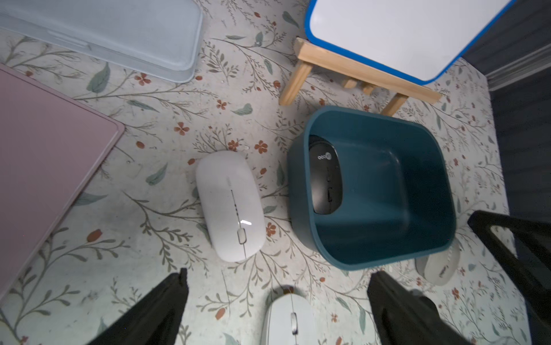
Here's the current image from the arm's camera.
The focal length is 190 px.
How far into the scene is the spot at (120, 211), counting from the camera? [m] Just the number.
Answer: 0.178
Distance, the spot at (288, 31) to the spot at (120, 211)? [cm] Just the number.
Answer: 31.9
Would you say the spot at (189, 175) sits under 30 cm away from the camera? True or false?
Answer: true
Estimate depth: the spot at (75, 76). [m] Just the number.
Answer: 0.184
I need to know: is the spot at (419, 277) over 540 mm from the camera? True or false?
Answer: false
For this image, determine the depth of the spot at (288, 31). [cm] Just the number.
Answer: 30.4
